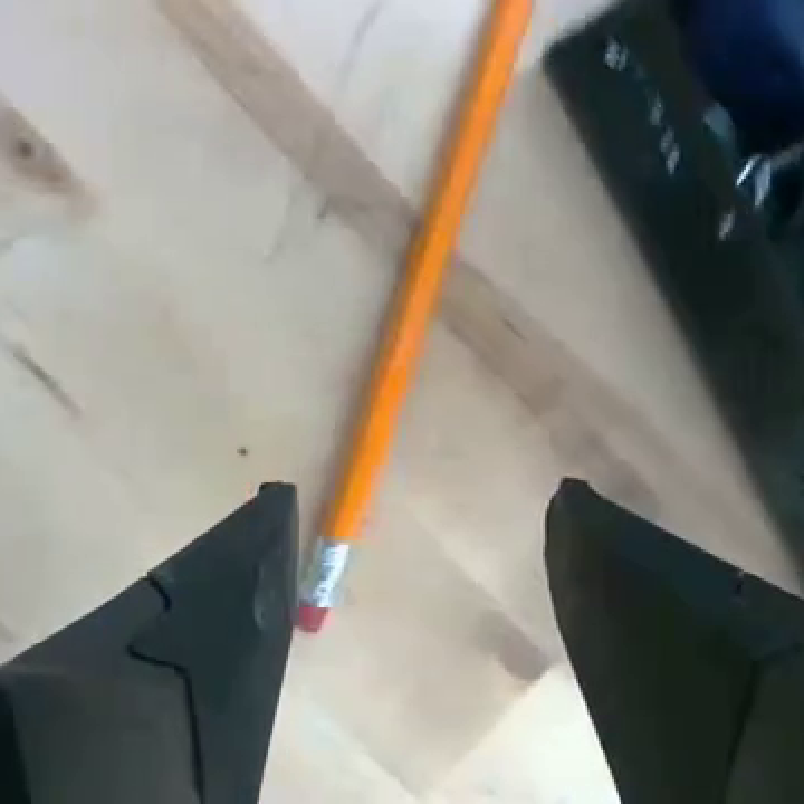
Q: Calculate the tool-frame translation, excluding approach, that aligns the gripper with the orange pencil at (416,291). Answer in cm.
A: left 0.1, then up 2.3
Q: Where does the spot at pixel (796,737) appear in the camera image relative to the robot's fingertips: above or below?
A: below
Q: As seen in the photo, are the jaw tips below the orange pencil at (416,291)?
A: yes
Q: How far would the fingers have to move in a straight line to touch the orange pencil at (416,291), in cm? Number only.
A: 6.0
